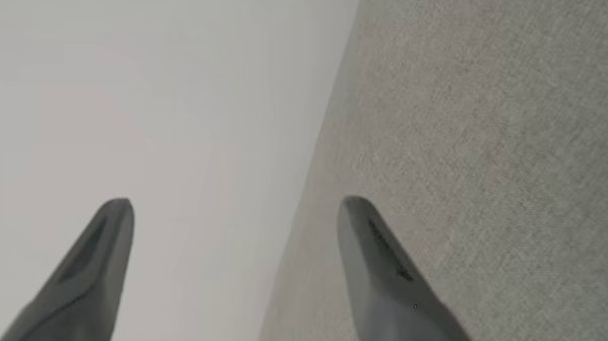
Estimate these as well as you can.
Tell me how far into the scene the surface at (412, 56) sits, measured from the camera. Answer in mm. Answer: 305mm
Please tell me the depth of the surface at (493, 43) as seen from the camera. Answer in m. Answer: 0.223m
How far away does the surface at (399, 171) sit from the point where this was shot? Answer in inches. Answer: 12.2in
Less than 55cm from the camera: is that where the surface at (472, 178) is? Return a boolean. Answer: true
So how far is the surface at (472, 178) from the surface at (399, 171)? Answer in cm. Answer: 7.6cm
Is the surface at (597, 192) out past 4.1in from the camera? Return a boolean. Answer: true
